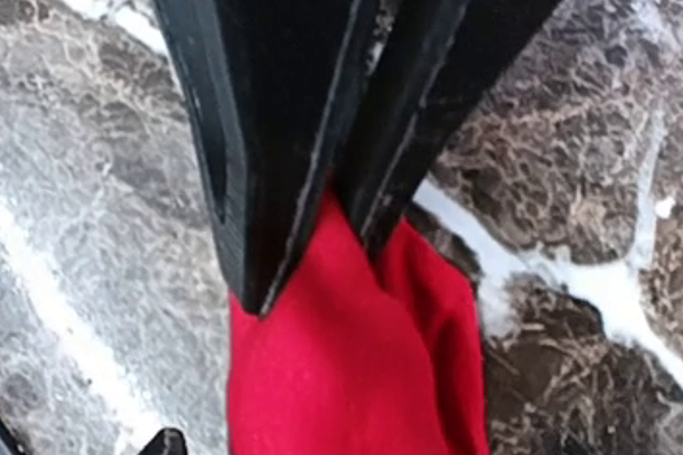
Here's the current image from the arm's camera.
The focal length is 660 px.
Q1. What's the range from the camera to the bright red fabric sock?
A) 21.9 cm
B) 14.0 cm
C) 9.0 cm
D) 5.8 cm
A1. C) 9.0 cm

